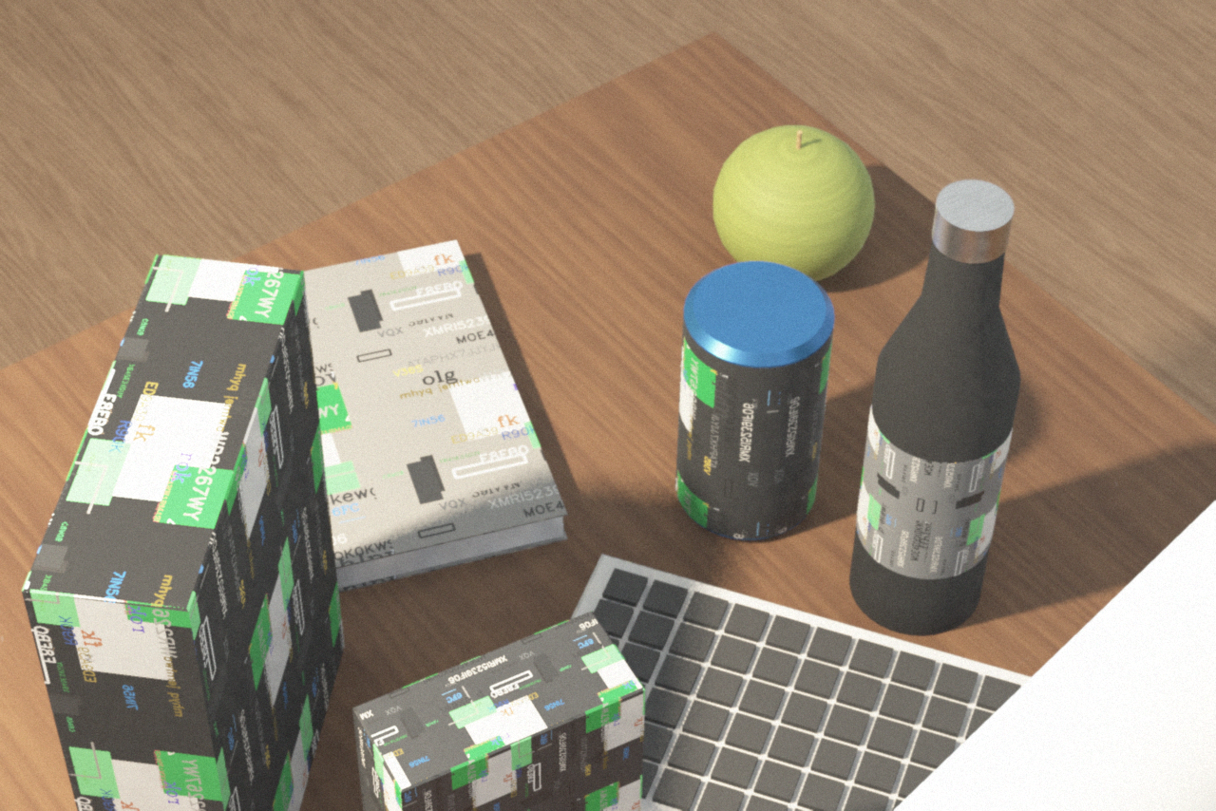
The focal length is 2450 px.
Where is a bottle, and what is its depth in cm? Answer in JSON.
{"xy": [940, 428], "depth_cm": 100.1}
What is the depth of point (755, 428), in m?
1.077
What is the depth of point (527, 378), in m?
1.207
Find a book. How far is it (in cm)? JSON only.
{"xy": [421, 422], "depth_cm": 116.1}
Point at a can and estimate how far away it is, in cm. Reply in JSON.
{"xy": [752, 398], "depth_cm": 106.3}
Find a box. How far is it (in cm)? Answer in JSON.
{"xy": [195, 556], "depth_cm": 82.5}
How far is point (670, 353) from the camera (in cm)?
122.0
